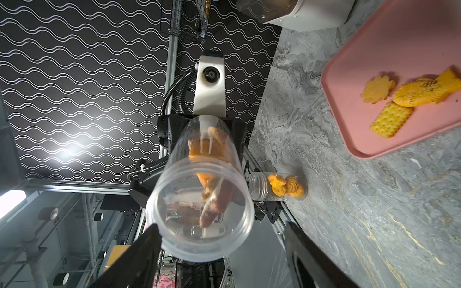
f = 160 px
Determine whether the pink tray at (405, 44) is within 50 cm of the end-effector fingertips. Return a boolean.

True

